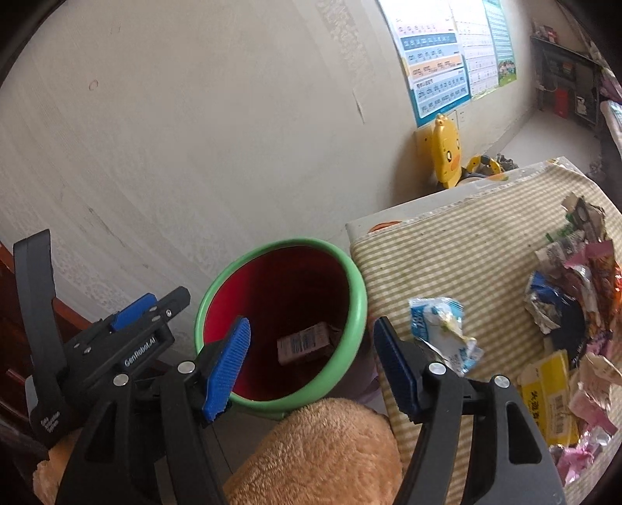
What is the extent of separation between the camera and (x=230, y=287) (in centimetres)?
37.2

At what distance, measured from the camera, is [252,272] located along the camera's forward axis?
387mm

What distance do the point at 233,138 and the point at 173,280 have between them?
336mm

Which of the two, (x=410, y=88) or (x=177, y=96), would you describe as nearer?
(x=177, y=96)

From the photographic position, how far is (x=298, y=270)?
387 millimetres

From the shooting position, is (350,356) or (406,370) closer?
(406,370)

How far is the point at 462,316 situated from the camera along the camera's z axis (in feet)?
0.71

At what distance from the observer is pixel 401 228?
12.62 inches

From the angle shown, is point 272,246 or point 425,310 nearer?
point 425,310

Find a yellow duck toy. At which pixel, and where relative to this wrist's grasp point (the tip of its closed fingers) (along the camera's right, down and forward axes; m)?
(447, 152), offset (0.403, -0.363, 0.441)

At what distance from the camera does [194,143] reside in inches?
14.00

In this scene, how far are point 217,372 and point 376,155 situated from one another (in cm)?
62.5

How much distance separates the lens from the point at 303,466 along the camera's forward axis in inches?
5.55

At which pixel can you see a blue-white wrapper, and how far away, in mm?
[443,330], 190 mm

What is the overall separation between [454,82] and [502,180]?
561mm

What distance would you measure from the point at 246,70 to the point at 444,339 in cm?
49.8

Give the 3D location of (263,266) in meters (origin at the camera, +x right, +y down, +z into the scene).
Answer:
(-0.079, 0.007, 0.388)

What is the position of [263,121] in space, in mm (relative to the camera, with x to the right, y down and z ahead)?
(-92, -269, 396)

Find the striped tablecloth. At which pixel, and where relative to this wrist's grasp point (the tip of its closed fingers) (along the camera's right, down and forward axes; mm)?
[447, 253], offset (173, -48, 141)

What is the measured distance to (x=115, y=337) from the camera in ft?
0.32
